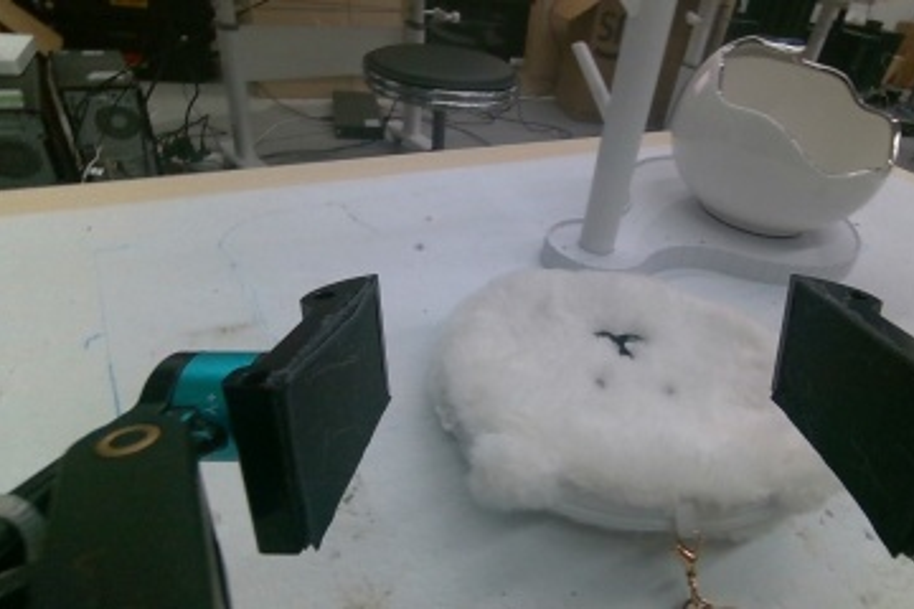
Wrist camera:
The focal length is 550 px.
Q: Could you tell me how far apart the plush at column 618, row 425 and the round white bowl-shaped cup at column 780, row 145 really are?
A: Approx. 20.4 cm
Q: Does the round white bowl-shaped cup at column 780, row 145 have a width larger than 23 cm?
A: No
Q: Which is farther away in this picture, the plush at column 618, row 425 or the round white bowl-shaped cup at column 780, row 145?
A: The round white bowl-shaped cup
